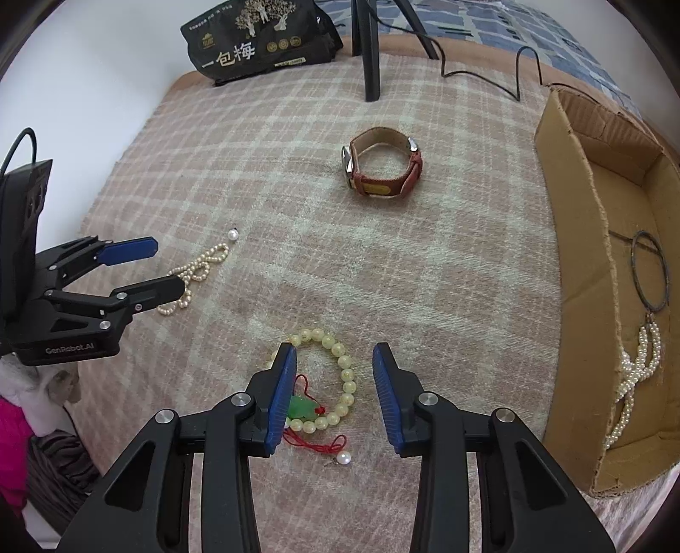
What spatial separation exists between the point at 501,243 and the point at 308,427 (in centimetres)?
16.4

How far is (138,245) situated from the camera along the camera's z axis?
0.179m

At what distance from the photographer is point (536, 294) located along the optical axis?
126 millimetres

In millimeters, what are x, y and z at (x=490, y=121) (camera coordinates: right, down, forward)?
(143, -148, 174)

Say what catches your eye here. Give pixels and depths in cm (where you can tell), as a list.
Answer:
- open cardboard box (569, 255)
- yellow bead bracelet (345, 362)
- brown-strapped watch (383, 165): 18.0 cm
- pearl necklace (195, 272)
- dark hoop (650, 272)
- single pearl earring (232, 234): 19.3 cm

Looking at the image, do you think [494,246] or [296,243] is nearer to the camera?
[494,246]

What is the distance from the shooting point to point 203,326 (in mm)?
177

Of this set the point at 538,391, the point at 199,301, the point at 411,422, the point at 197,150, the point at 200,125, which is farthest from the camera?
the point at 200,125

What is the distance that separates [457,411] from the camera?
0.067m

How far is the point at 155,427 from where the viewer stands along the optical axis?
0.180 feet

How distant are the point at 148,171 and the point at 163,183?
0.233 feet

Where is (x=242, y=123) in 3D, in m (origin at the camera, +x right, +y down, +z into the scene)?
(-0.108, -0.186, 0.250)

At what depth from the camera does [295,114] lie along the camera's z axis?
0.231m

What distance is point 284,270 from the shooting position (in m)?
0.173

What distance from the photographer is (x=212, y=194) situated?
220mm

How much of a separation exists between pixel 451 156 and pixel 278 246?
0.149 meters

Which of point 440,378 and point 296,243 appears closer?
point 440,378

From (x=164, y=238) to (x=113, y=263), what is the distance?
0.216 ft
